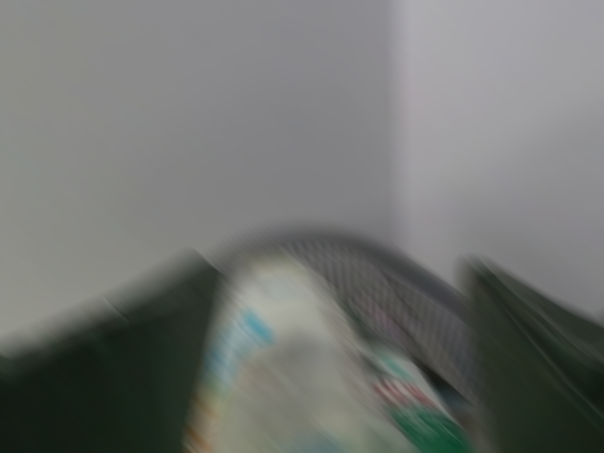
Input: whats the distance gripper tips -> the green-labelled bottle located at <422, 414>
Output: 4.0 inches
